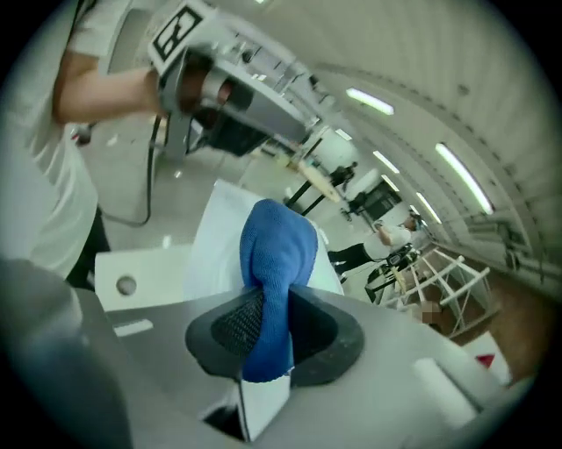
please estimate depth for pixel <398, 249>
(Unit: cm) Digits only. 134.1
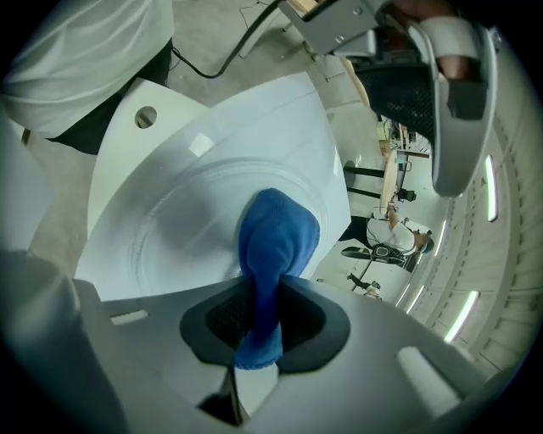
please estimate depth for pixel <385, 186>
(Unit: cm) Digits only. 129.7
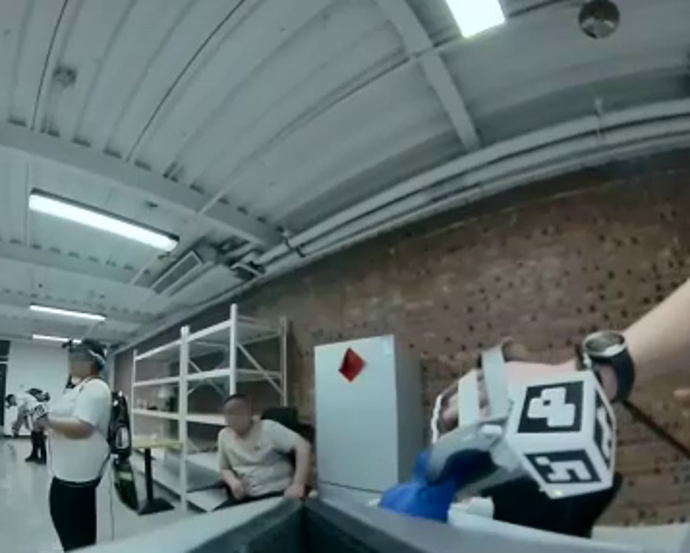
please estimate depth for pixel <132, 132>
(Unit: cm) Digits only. 149.6
